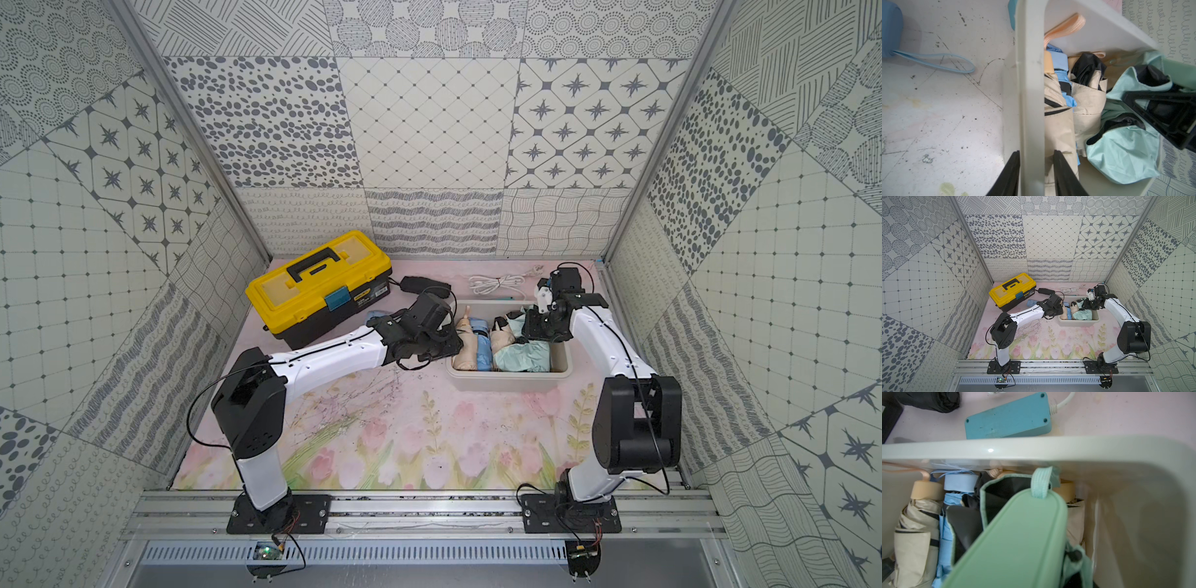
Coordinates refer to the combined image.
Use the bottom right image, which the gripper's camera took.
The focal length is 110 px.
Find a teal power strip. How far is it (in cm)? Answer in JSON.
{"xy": [1007, 417], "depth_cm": 18.5}
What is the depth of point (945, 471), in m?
0.153
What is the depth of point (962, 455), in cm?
7.3
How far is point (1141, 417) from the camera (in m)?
0.166
